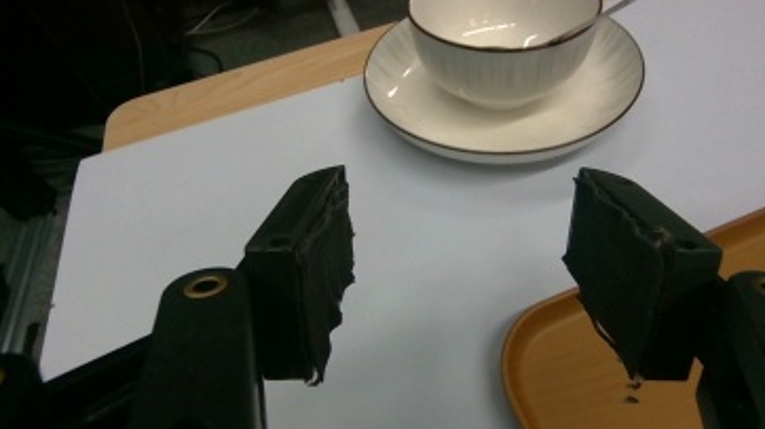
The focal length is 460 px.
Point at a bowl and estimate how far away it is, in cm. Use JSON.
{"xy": [491, 7], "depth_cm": 31.8}
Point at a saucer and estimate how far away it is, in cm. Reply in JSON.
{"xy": [465, 132], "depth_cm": 29.8}
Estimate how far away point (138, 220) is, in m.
0.290
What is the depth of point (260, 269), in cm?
7.3
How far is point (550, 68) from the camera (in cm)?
25.1
